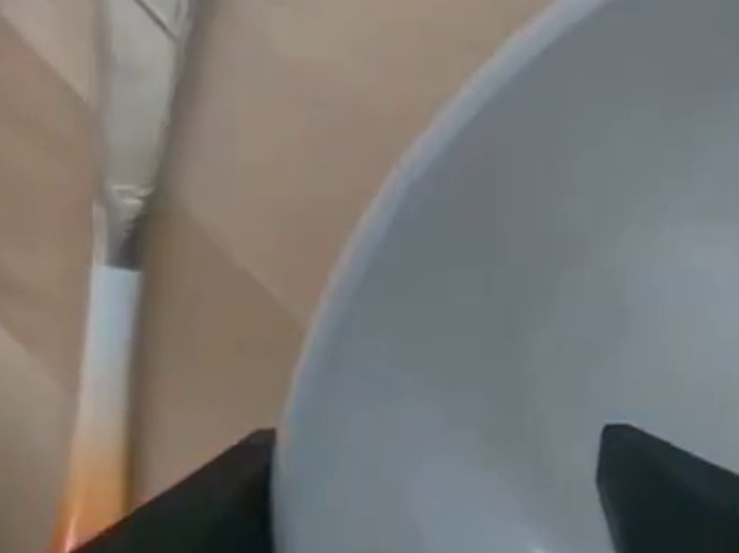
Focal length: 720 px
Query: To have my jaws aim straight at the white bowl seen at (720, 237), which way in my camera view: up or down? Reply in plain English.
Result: In the picture, up.
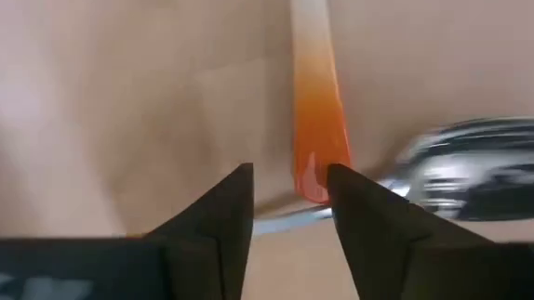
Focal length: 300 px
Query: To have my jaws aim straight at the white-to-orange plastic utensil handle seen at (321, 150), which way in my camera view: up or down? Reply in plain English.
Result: In the picture, up.
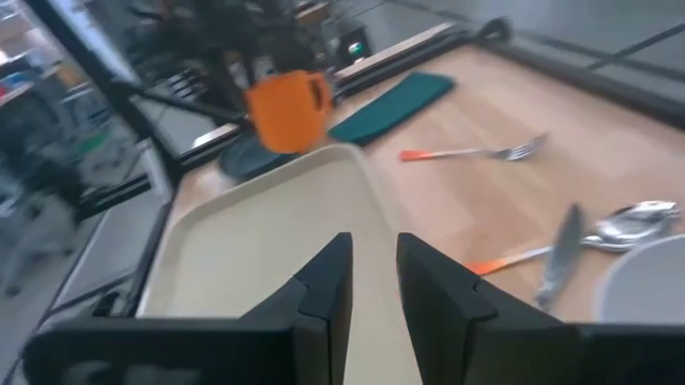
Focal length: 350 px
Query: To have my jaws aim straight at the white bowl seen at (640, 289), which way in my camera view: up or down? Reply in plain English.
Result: In the picture, down.
